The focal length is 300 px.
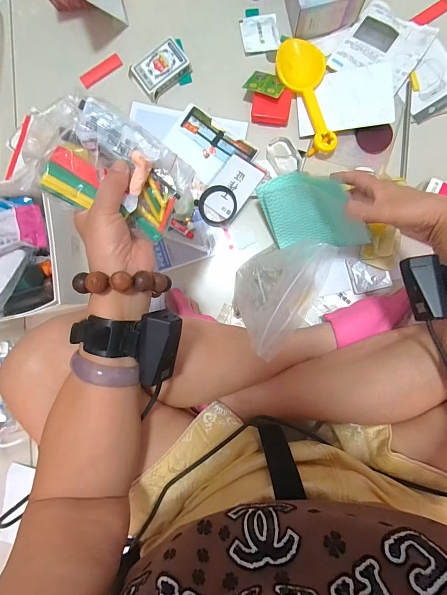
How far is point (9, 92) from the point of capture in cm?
54.4

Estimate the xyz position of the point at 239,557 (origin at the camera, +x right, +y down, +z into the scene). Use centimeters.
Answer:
(1.1, 18.4, 21.4)

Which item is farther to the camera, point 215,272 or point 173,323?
point 215,272

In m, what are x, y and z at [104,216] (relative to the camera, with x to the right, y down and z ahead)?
(-0.108, -0.074, 0.274)

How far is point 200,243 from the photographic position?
0.53 m

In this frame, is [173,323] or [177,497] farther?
[177,497]

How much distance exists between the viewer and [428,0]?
0.51 metres

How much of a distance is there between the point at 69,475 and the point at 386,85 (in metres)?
0.67

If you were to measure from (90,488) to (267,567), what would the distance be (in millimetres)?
163

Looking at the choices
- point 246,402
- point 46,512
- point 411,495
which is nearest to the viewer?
point 46,512

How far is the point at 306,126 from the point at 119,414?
1.687 ft

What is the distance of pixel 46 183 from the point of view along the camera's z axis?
277 mm

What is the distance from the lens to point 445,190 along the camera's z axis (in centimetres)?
45.7

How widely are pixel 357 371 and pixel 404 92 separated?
0.47 metres

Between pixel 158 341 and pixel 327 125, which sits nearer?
pixel 158 341

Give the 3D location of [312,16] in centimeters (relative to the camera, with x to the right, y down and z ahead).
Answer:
(14.0, -44.4, 47.7)

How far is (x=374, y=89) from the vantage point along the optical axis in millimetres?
492

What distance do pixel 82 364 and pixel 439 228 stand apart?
391mm

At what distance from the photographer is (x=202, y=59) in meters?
0.53

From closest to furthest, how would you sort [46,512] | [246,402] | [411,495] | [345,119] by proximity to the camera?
[46,512] < [411,495] < [246,402] < [345,119]

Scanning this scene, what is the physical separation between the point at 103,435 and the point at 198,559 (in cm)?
12.5

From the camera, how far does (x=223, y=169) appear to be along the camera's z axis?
522 millimetres

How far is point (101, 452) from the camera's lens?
27.2 cm
